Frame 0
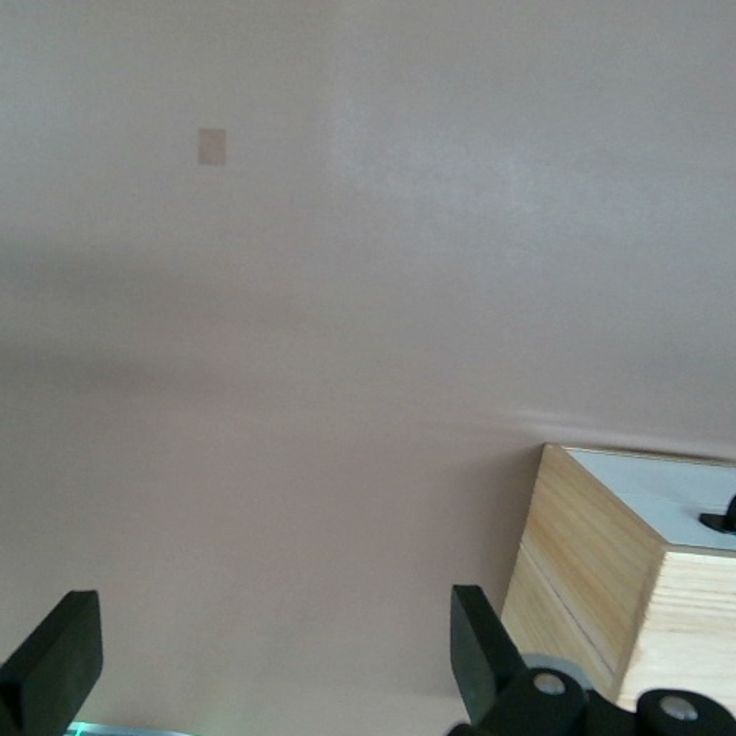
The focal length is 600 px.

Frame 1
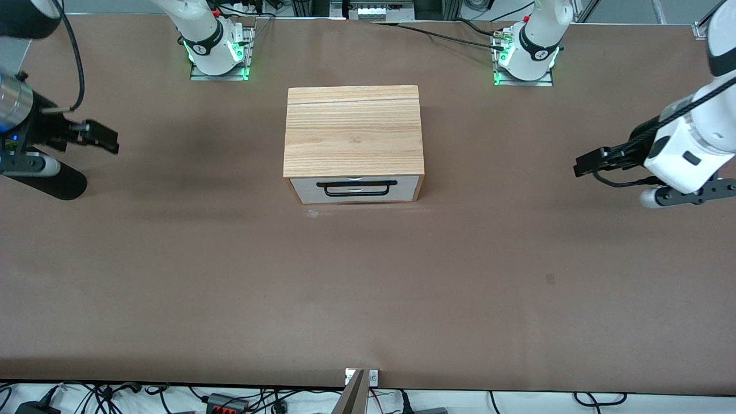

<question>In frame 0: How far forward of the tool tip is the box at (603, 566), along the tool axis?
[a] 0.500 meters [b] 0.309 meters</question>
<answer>b</answer>
